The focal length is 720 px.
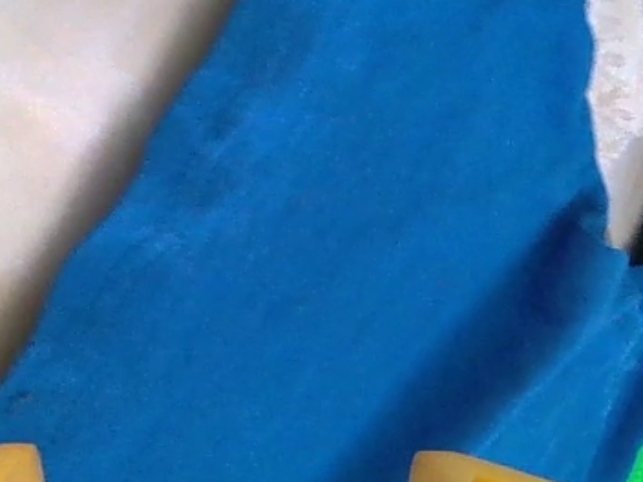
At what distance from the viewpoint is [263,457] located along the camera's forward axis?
0.193 meters

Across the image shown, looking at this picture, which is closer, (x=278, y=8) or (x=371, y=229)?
(x=278, y=8)

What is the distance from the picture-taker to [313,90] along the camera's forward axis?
0.168 meters

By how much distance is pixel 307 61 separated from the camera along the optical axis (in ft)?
0.534

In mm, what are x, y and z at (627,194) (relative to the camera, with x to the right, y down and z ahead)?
(174, -27, 438)

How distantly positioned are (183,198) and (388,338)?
4.37 inches

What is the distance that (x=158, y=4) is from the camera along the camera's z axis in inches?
5.02

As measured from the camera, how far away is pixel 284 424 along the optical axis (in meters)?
0.197

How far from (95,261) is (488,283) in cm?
18.7

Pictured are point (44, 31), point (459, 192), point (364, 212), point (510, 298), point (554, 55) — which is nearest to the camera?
point (44, 31)

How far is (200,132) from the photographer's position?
0.461 feet

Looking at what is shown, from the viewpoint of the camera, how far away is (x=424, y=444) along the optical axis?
257 mm

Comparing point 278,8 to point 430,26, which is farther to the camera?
point 430,26

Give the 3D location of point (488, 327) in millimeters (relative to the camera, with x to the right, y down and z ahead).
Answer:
(63, 33, 286)

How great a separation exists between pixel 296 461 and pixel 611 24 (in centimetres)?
24.2

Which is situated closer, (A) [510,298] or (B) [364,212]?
(B) [364,212]

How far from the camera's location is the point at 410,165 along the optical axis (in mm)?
215

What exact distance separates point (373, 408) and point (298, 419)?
4.2 cm

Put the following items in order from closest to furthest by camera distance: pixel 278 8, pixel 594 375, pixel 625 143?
pixel 278 8 < pixel 625 143 < pixel 594 375

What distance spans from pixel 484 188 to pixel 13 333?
180 millimetres

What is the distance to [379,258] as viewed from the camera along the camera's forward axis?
215mm

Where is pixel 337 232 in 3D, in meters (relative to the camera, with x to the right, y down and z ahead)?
(0.004, -0.002, 0.194)

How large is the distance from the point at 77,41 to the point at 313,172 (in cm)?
7.5
